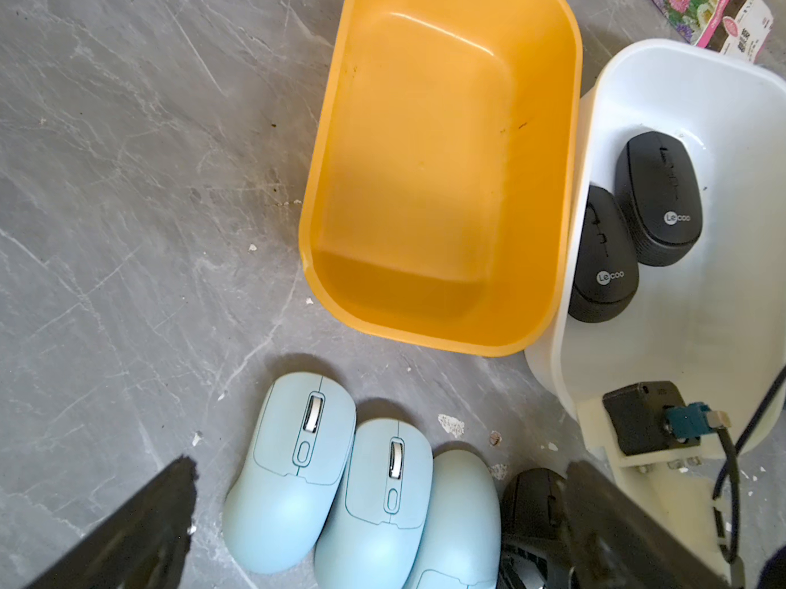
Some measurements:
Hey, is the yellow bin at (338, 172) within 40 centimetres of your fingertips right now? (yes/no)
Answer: yes
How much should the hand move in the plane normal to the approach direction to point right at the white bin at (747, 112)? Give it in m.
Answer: 0.292 metres right, 0.054 metres up
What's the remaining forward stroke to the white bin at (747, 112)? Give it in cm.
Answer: 25.4 centimetres
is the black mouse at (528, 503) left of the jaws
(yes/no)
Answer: no
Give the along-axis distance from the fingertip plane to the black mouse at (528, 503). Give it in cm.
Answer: 10.1 centimetres
